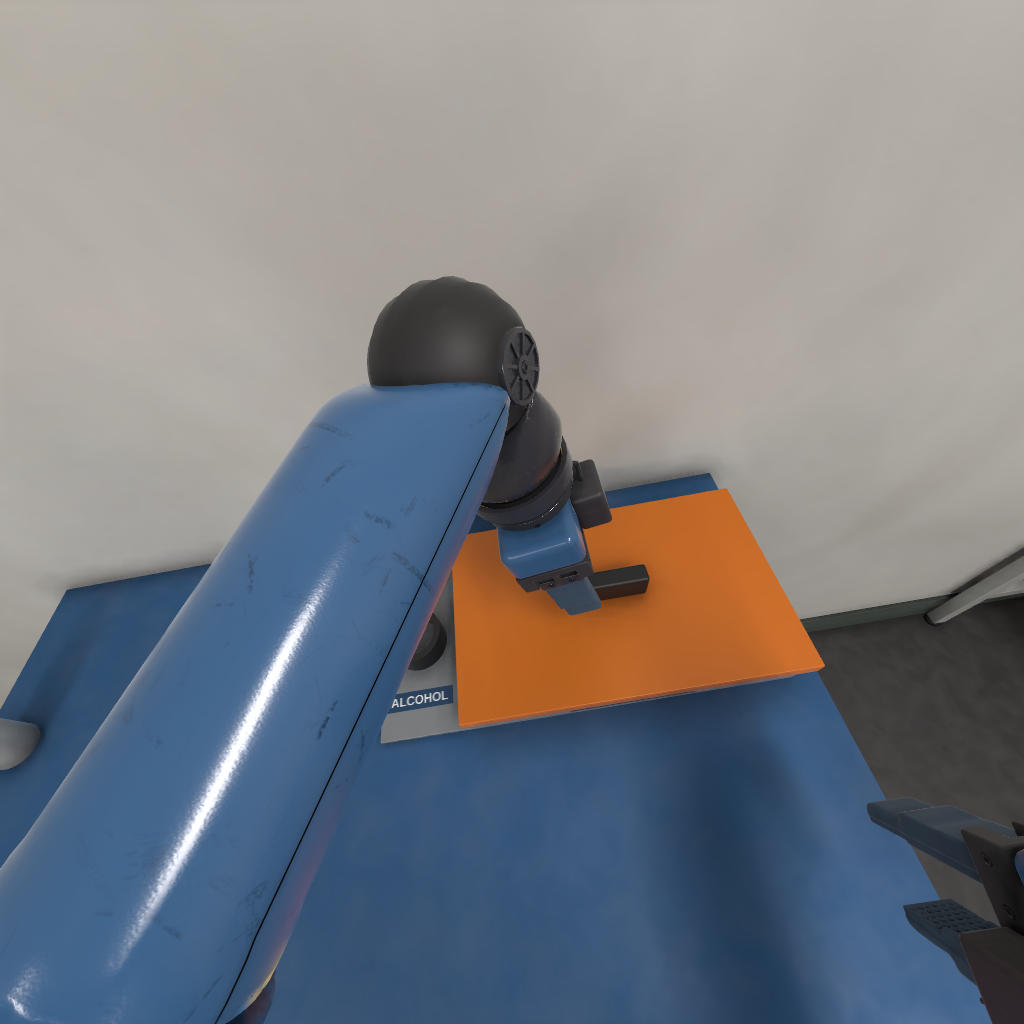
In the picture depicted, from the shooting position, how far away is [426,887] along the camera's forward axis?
0.354 meters

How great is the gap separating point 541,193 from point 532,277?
0.055 metres

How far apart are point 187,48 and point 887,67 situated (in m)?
0.405

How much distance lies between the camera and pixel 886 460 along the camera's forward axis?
1.944 ft

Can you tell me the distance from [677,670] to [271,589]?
0.355 meters

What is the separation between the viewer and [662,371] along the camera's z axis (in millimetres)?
424

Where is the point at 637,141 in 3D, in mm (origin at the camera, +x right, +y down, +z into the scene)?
(82, -241, 276)

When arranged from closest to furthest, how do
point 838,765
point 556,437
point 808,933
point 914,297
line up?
point 556,437, point 808,933, point 838,765, point 914,297

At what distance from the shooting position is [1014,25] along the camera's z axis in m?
0.254

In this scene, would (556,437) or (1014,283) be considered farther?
(1014,283)

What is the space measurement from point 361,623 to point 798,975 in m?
0.420

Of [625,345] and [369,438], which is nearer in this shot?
[369,438]

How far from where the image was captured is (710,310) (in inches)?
14.87

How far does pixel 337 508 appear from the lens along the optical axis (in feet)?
0.422

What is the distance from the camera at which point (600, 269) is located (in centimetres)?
33.8

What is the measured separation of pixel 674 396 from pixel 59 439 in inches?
23.83

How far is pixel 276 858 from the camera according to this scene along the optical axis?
0.108 meters

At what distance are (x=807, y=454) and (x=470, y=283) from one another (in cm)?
56.2

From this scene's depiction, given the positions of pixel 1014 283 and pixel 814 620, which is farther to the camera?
pixel 814 620

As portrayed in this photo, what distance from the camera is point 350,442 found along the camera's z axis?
0.451 feet

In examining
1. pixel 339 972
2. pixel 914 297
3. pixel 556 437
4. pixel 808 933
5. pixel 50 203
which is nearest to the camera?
pixel 556 437

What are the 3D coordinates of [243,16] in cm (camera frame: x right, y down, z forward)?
(-13.7, -25.2, 21.6)

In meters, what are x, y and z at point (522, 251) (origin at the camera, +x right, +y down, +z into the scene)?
(0.008, -0.196, 0.320)
